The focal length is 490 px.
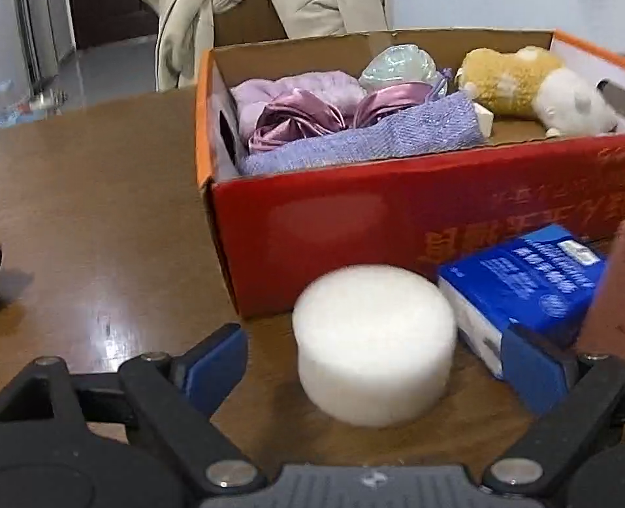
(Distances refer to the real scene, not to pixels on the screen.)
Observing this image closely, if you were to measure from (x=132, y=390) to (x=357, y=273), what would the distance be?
0.380 feet

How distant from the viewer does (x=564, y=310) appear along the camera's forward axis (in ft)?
0.558

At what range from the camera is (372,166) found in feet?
0.595

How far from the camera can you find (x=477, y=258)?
0.202 m

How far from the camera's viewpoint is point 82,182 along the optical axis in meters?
0.330

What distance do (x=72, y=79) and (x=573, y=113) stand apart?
3698 millimetres

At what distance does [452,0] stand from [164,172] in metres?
1.328

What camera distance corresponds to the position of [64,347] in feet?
0.674

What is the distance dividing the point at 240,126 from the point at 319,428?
0.220m

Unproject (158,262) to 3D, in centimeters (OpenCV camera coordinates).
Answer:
(-8.3, 0.5, 25.3)

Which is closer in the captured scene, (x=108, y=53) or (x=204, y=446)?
(x=204, y=446)

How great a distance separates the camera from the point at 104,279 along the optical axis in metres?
0.243

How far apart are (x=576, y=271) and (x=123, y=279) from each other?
0.713 ft

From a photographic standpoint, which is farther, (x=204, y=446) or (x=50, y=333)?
(x=50, y=333)

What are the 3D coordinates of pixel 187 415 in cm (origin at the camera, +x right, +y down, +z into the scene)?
(-2.2, 2.8, 7.9)

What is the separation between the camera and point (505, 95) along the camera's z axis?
1.154ft

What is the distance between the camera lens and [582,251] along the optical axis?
0.195 meters

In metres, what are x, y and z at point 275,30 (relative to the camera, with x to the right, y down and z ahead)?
(-0.085, -0.458, 0.933)

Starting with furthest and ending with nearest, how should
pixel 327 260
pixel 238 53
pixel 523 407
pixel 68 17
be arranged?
pixel 68 17 > pixel 238 53 > pixel 327 260 > pixel 523 407

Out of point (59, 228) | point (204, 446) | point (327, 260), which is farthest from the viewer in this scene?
point (59, 228)

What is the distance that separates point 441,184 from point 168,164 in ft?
0.730

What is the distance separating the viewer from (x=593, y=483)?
52 millimetres

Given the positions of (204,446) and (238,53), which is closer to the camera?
(204,446)
